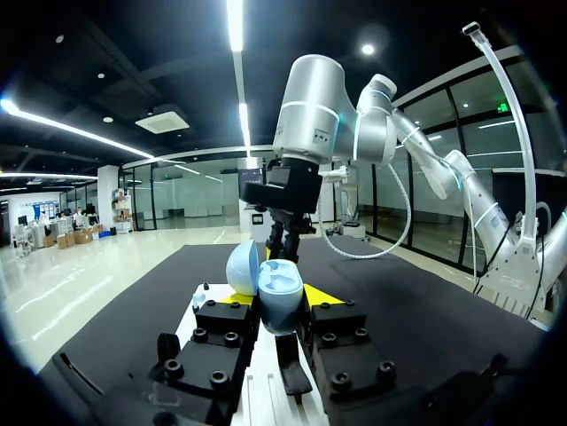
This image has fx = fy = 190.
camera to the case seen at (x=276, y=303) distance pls I'd say 3.7 inches.
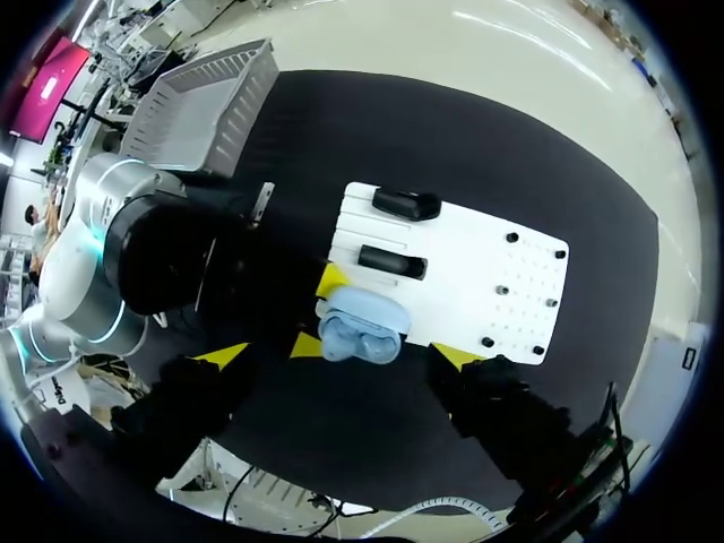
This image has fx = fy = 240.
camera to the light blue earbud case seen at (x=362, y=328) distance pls I'd say 5.1 inches.
